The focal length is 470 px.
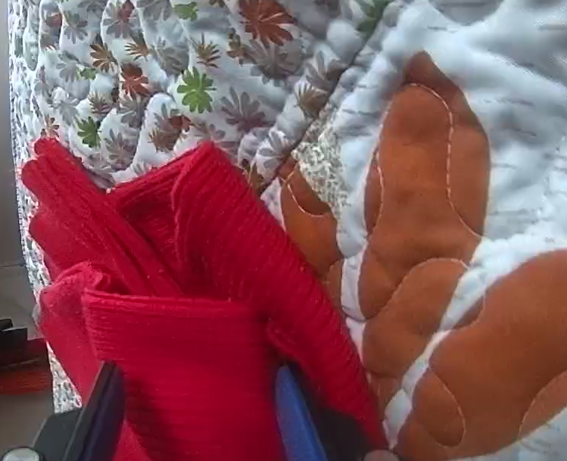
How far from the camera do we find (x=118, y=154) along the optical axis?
0.626 feet

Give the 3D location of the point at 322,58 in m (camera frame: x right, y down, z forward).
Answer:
(0.011, -0.042, 0.110)

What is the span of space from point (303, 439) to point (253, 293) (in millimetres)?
47

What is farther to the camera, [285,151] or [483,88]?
[285,151]

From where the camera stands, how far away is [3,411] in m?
2.078

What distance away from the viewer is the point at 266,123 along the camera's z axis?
133 millimetres

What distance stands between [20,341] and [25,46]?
2.271m

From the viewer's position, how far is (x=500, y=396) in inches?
3.34

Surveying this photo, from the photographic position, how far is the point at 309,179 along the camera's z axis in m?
0.128

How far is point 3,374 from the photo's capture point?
1.975m

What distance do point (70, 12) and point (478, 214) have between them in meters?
0.171

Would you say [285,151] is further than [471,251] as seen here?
Yes

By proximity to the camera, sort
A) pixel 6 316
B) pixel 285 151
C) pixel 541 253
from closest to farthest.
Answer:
pixel 541 253
pixel 285 151
pixel 6 316

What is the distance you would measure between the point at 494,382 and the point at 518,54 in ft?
0.208

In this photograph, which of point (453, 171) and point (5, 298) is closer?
point (453, 171)

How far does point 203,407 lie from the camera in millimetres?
123

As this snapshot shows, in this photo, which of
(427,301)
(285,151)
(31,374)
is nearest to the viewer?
(427,301)

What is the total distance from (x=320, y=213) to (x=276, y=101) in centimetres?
3.3

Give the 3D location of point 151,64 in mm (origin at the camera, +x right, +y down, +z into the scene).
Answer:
(-46, -61, 157)

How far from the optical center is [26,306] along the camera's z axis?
8.370ft

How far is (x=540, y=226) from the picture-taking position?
0.251 feet

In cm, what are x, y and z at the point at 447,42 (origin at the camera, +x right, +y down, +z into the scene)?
(3.4, -3.7, 8.4)

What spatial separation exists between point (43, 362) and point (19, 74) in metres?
2.360
